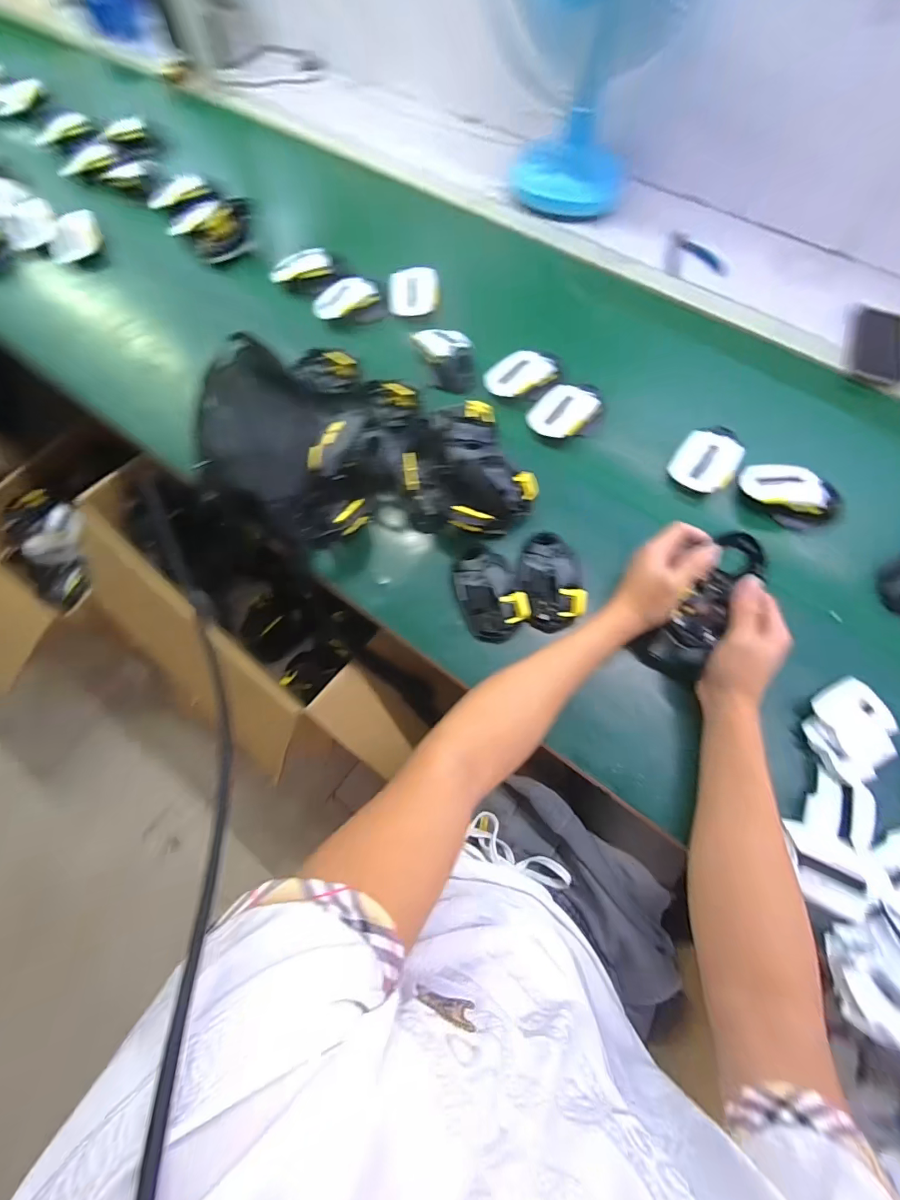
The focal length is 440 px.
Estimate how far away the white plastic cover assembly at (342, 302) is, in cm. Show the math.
Endpoints: (313, 312), (376, 285)
Physical size ≈ 10.5 cm
Size in pixels = √((376 − 313)² + (312 − 285)²) = 69 px
Depth = focal length × physical size ÷ size in pixels = 440 × 10.5 ÷ 69 = 67.0 cm
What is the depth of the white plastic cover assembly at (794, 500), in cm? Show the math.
Endpoints: (744, 467), (832, 520)
Physical size ≈ 13.0 cm
Size in pixels = √((832 − 744)² + (520 − 467)²) = 103 px
Depth = focal length × physical size ÷ size in pixels = 440 × 13.0 ÷ 103 = 55.5 cm
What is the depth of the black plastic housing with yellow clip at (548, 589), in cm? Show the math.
Endpoints: (539, 532), (562, 630)
Physical size ≈ 11.4 cm
Size in pixels = √((562 − 539)² + (630 − 532)²) = 101 px
Depth = focal length × physical size ÷ size in pixels = 440 × 11.4 ÷ 101 = 49.7 cm
